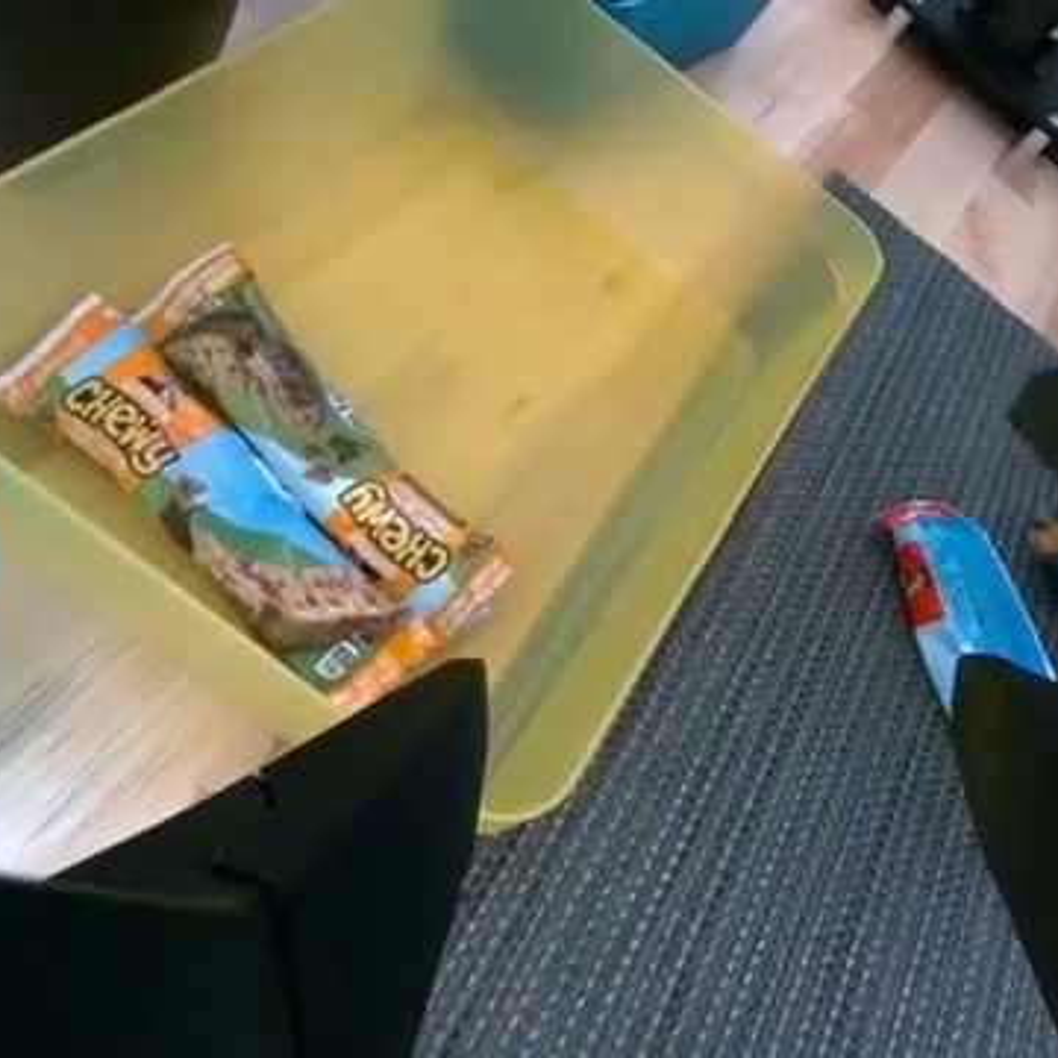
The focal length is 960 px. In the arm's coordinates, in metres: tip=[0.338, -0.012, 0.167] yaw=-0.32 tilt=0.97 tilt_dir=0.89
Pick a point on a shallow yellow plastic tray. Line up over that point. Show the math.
Shallow yellow plastic tray: at (565, 277)
Going straight down, the gripper lands at: (371, 925)
Offset right in the picture ≈ 0.036 m
Offset up in the picture ≈ 0.233 m
Picture right, in the arm's axes = (cos(yaw), sin(yaw)) = (cos(-0.32), sin(-0.32)) = (0.949, -0.315)
Picture up, in the arm's axes = (-sin(yaw), cos(yaw)) = (0.315, 0.949)
Move = offset right * picture right + offset up * picture up = 0.036 * (0.949, -0.315) + 0.233 * (0.315, 0.949) = (0.108, 0.210) m
Goal = tip + move = (0.338, -0.012) + (0.108, 0.210) = (0.446, 0.198) m
Length of the move = sqrt(0.108^2 + 0.210^2) = 0.236 m
Lined up to begin with (within 0.02 m)? 0.236 >= 0.02, so no
